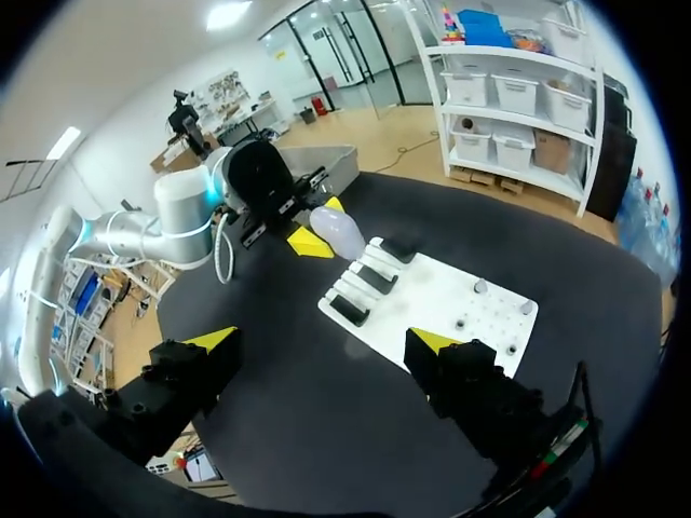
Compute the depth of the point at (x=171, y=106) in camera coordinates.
268 centimeters
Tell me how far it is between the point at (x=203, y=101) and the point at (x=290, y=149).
415 centimeters
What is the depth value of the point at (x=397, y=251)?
33 centimeters
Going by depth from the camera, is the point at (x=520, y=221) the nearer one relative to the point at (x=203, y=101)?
yes
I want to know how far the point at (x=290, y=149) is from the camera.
70 centimeters
